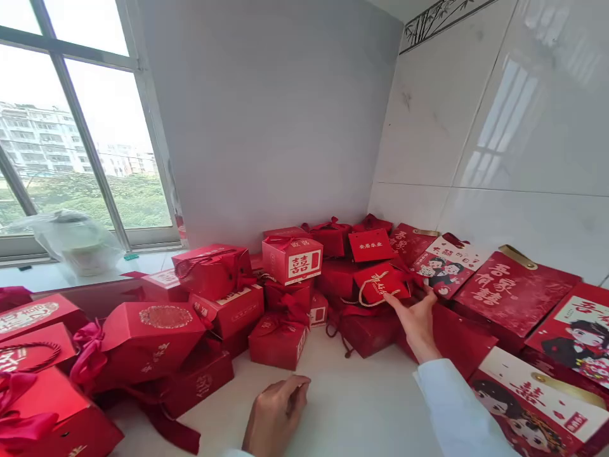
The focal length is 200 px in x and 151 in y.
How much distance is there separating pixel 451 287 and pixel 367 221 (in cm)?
32.9

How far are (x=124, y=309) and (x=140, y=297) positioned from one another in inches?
7.63

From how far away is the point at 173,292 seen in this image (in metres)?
0.383

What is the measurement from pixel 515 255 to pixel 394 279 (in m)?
0.217

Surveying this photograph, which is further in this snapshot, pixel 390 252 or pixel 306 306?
pixel 390 252

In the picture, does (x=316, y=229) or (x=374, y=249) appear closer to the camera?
(x=374, y=249)

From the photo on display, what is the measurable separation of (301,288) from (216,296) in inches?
5.94

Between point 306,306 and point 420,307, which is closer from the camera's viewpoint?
point 420,307

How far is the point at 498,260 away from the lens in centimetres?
35.1

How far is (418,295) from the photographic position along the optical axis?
406 mm

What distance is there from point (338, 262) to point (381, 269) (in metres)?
0.134

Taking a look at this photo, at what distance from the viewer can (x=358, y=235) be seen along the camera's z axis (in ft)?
1.575

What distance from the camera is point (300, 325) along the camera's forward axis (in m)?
0.388

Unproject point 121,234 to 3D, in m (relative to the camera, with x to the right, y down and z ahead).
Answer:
(-0.473, 0.021, 0.563)

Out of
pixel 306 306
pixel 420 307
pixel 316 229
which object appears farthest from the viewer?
pixel 316 229

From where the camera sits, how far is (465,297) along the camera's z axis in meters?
0.366

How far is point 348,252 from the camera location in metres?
0.504

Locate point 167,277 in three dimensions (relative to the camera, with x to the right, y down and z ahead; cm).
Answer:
(-26.8, 12.9, 41.8)

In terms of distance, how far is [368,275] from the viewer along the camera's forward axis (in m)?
0.421

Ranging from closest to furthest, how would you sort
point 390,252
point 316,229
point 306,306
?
point 306,306, point 390,252, point 316,229

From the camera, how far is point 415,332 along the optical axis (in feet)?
1.003

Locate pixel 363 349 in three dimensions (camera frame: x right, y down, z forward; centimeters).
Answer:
(12.2, 32.9, 39.9)

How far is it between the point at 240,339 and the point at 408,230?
500 mm
